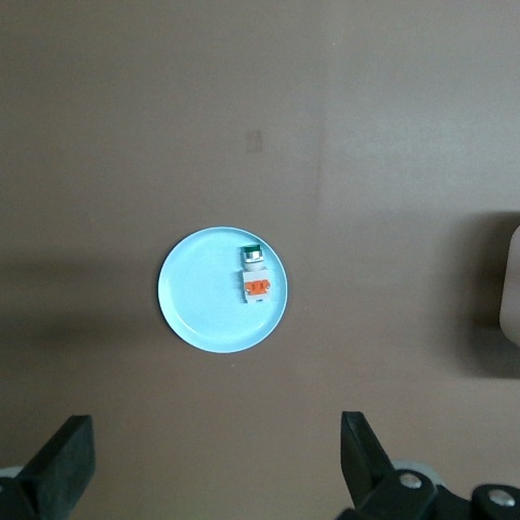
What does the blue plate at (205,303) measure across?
about 0.188 m
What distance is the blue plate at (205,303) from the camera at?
about 0.619 m
